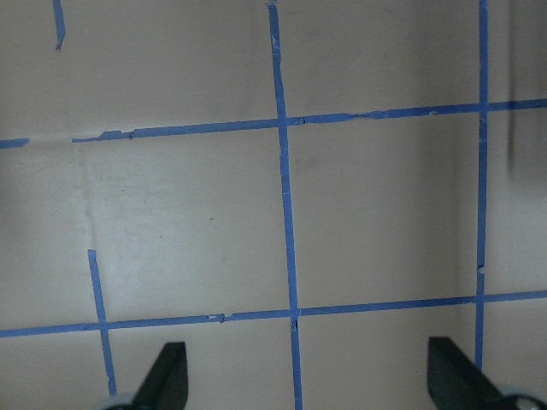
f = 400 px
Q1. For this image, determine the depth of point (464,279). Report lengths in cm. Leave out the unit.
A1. 50.3

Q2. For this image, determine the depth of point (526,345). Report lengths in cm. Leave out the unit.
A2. 51.9

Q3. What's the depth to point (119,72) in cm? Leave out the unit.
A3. 45.7

